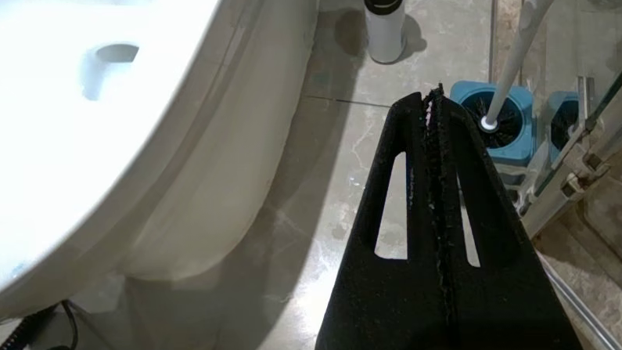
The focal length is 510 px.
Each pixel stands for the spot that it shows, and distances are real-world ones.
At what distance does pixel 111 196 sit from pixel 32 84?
0.303 metres

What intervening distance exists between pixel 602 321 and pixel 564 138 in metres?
0.274

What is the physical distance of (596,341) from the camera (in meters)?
0.573

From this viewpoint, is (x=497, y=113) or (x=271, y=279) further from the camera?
(x=271, y=279)

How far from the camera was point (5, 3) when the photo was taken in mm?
552

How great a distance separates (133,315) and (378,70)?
0.500 m

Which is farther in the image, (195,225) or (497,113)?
(195,225)

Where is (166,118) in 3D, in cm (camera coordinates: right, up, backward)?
(-10.2, 4.1, -36.9)

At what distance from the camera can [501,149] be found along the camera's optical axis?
0.544m

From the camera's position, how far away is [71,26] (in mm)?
591

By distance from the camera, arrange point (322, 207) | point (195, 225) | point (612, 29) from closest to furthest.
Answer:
point (612, 29)
point (195, 225)
point (322, 207)

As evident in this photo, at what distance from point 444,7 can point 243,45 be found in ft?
1.555

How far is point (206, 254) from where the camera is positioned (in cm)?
69.7

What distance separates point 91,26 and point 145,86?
281 mm

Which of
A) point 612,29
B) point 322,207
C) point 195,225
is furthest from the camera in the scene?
point 322,207

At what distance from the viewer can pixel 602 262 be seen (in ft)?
2.053

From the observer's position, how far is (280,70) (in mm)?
711

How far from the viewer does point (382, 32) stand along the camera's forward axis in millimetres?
717

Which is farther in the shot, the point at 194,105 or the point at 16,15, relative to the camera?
the point at 16,15

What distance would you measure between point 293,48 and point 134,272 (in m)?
0.374

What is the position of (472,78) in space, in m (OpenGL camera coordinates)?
(0.257, 0.154, -0.770)

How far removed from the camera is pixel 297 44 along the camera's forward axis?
755 millimetres

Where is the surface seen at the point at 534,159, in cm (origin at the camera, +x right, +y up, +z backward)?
(24.4, 1.7, -52.3)
